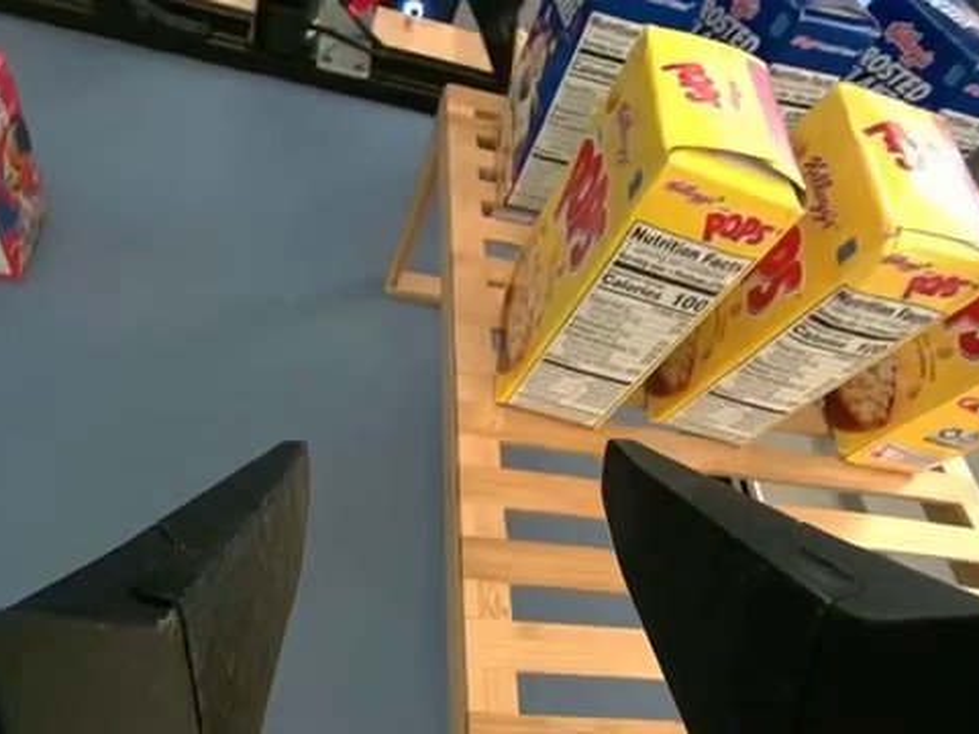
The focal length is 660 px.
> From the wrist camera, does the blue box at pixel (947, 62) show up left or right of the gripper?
Right.
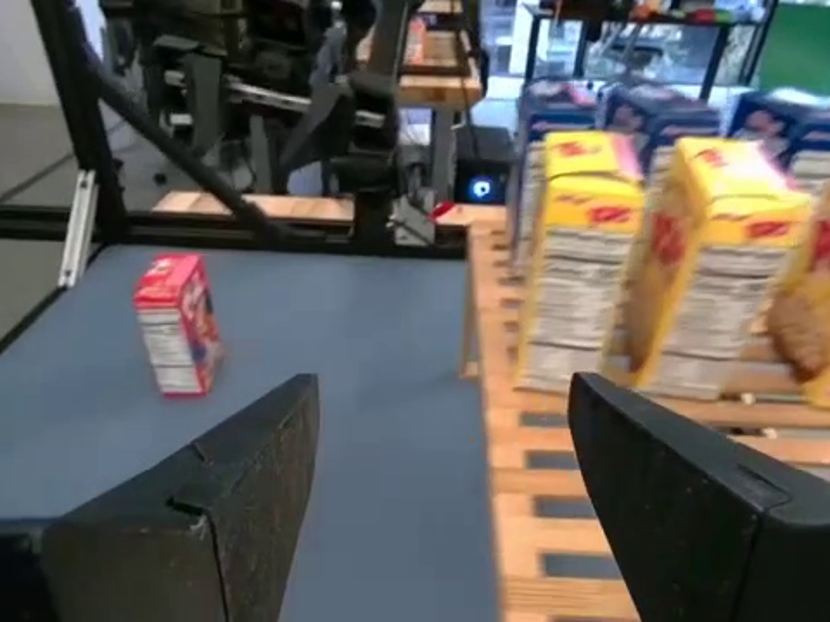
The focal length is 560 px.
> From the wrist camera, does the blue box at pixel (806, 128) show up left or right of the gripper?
Right.
